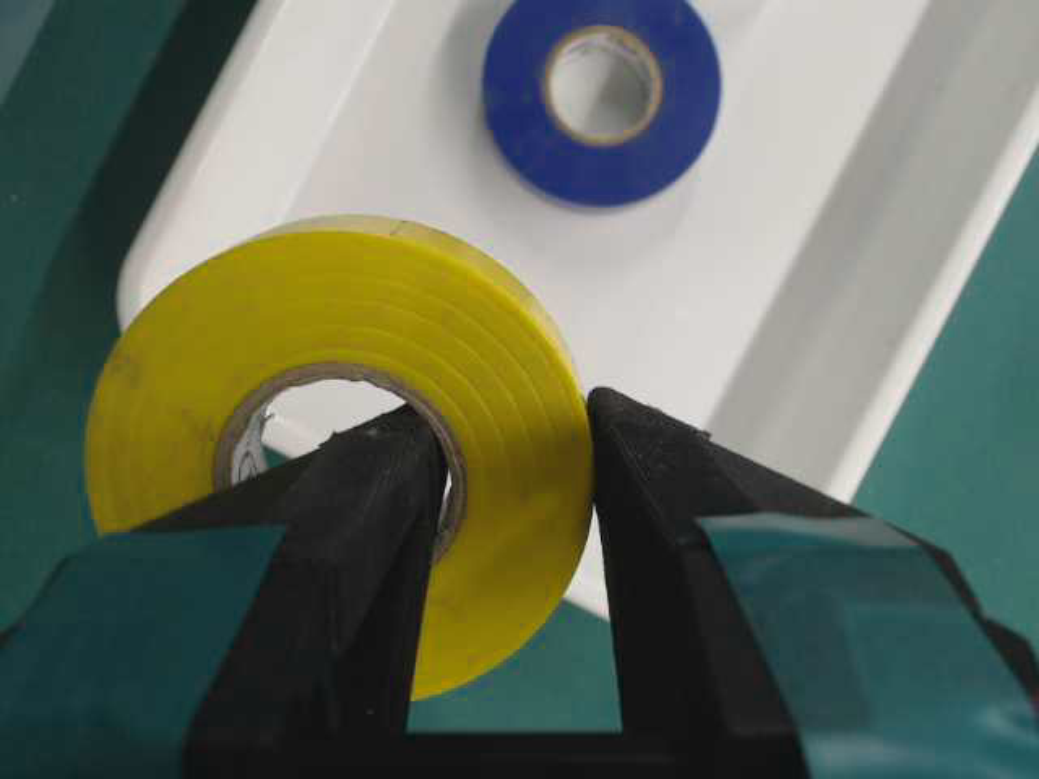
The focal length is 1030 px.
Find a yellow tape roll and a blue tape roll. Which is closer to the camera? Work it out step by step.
Yellow tape roll: at (392, 301), depth: about 11.9 cm
Blue tape roll: at (593, 174), depth: about 32.5 cm
Comparison: 11.9 < 32.5
Answer: yellow tape roll
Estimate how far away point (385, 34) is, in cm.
33.9
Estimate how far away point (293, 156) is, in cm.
33.7
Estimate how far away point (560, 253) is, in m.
0.34
